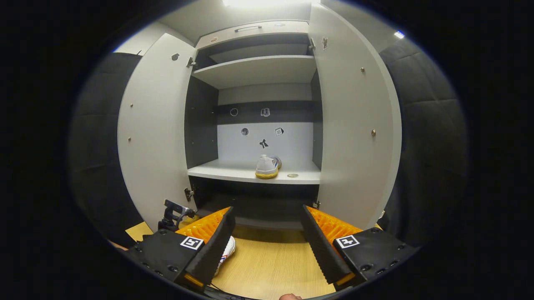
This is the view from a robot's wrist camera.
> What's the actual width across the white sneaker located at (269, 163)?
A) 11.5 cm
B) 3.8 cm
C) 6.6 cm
C)
